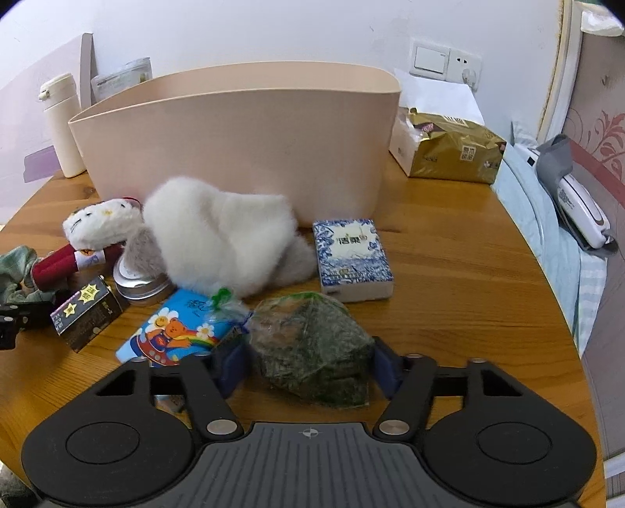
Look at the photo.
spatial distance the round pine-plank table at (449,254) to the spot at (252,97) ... 19.1 centimeters
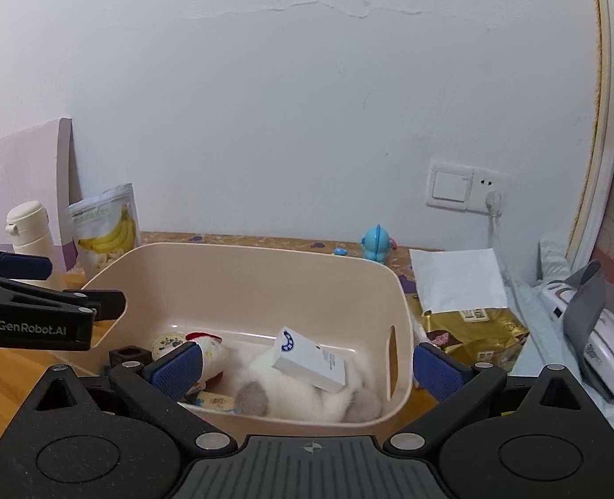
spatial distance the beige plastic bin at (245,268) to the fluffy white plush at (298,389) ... 16.2 centimeters
